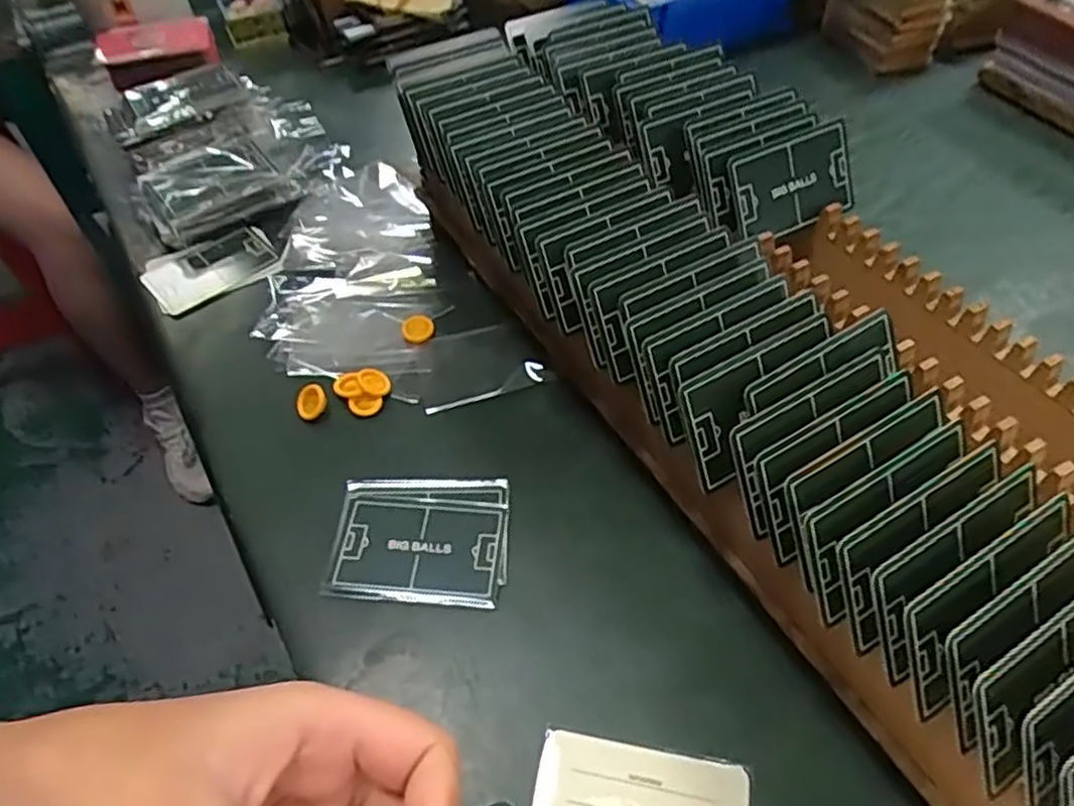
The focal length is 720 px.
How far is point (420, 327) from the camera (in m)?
0.467
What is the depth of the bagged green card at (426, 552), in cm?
37.4
